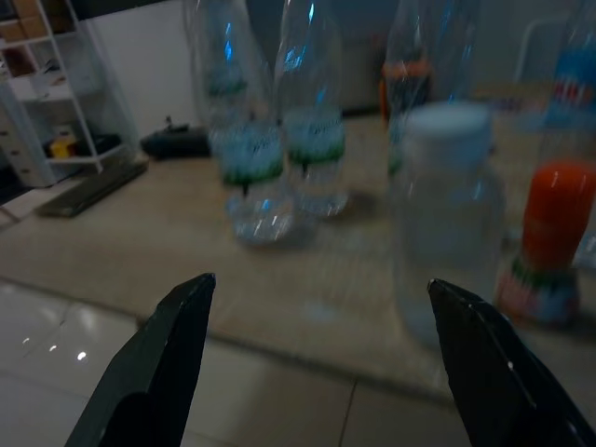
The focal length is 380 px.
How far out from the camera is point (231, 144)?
317 mm

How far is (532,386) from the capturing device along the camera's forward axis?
0.068m

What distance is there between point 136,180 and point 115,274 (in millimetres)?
283

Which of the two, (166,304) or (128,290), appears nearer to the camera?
(166,304)

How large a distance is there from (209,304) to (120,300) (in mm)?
274

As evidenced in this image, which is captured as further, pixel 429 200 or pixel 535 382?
pixel 429 200

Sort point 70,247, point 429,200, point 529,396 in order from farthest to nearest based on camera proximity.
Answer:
1. point 70,247
2. point 429,200
3. point 529,396

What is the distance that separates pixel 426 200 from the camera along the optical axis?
173 millimetres

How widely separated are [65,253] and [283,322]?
29.9 cm

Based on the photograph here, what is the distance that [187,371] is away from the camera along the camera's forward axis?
81 mm

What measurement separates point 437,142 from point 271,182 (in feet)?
0.677

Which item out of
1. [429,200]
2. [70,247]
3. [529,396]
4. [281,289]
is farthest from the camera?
[70,247]

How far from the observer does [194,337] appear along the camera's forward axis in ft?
0.283

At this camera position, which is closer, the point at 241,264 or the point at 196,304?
the point at 196,304

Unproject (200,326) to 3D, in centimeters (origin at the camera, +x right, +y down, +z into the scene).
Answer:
(-2.5, 2.7, 9.2)

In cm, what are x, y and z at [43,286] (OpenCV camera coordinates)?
(-25.7, 6.7, 36.9)

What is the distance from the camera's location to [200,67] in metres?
0.293

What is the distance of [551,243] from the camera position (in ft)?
0.643

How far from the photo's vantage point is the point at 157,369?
0.067 metres

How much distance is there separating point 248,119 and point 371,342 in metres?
0.200

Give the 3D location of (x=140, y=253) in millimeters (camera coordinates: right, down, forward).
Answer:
(-168, 36, 390)

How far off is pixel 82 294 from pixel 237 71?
252 millimetres

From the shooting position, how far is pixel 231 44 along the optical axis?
29.1cm
